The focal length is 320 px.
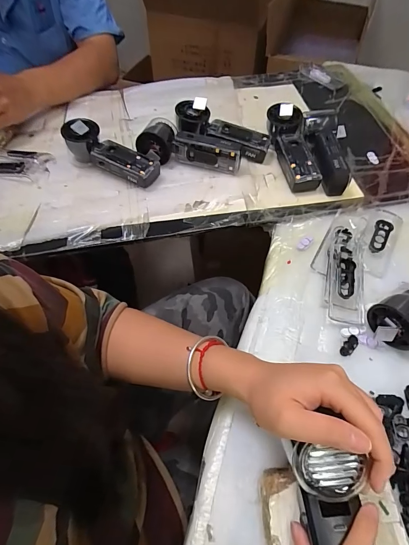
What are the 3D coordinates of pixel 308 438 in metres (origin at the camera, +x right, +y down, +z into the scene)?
(0.071, 0.113, 0.220)

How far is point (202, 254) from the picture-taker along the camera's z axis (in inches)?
41.52

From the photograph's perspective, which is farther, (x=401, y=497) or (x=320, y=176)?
(x=320, y=176)

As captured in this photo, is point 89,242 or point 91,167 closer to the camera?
point 89,242

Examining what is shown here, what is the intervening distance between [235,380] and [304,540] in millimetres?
123

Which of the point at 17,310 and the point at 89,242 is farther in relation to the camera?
the point at 89,242

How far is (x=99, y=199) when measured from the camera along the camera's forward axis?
496mm

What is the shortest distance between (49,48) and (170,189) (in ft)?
1.93

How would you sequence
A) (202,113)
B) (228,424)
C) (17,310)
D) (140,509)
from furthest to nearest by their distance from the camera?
(202,113), (140,509), (228,424), (17,310)

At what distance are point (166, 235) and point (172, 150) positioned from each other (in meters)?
0.16

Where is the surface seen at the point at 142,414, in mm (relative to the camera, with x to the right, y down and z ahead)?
(-86, 196, 449)

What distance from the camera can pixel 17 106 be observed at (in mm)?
552

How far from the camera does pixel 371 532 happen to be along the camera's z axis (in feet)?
0.73

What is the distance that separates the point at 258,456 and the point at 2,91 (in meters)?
0.66

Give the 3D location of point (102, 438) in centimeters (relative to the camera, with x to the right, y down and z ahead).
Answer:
(-9.7, 15.8, 30.8)

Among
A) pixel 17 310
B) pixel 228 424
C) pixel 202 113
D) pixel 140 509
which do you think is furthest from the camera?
pixel 202 113

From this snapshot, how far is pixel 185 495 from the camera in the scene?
1.447 ft

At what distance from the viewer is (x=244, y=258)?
38.41 inches

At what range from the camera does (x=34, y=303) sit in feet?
0.92

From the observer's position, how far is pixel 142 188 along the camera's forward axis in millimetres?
504

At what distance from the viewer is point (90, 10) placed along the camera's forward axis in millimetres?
727

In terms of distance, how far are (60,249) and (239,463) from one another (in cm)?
34.9

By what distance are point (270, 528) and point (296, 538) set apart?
2.5 cm
